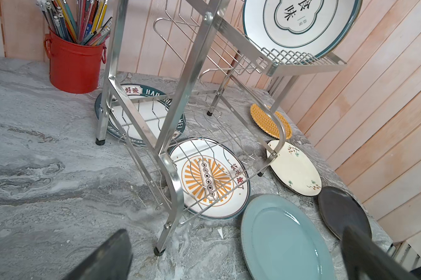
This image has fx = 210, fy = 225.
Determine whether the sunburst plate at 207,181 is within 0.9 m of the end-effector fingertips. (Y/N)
Y
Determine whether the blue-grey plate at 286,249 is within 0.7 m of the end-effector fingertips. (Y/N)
Y
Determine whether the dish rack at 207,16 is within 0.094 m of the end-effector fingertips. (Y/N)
N
